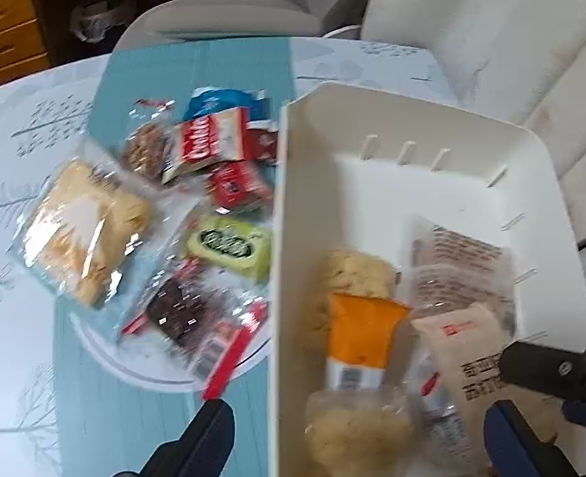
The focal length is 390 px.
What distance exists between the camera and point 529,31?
0.999 feet

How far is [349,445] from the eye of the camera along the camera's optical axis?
0.20 meters

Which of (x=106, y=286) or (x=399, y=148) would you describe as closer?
(x=106, y=286)

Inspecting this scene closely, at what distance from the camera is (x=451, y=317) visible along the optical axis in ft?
0.81

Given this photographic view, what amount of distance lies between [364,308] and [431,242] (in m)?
0.09

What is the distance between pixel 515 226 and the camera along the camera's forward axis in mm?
342

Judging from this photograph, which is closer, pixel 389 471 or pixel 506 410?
pixel 506 410

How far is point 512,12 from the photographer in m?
0.33

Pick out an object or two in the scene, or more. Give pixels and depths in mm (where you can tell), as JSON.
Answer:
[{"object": "plate", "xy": [119, 362], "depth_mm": 266}, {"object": "dark cookie pack", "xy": [179, 309], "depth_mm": 275}, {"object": "white bin", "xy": [564, 230], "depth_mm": 271}, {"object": "clear-wrapped biscuit pack", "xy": [88, 230]}, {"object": "orange packet", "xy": [361, 340], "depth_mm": 235}, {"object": "green packet", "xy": [230, 246], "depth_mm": 300}]

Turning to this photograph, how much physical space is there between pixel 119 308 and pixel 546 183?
1.258 feet

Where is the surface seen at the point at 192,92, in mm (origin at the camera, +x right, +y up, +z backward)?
(-113, 162, -398)

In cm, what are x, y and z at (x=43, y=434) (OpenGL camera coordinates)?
(-20.5, -13.8, -23.1)

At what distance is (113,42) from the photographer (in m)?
1.29

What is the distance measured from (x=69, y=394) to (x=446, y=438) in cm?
29.2

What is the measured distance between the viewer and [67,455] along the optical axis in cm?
22.7

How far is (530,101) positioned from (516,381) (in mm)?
310

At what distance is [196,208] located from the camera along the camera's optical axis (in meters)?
0.30

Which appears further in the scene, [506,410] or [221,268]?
[221,268]
